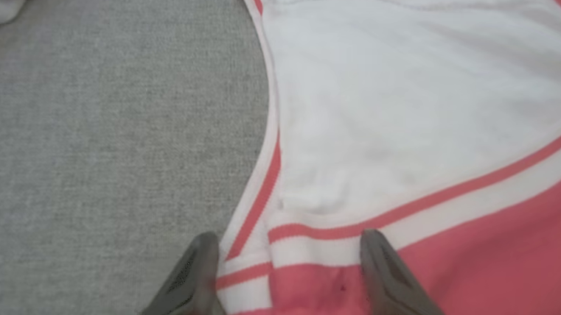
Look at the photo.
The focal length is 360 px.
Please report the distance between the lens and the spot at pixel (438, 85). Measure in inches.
~5in
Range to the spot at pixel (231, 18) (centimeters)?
~16cm
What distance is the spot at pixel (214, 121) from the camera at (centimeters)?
~13cm
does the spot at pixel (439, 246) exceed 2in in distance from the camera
yes
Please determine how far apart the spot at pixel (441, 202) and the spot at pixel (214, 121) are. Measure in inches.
~3in
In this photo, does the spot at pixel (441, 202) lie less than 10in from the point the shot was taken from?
yes
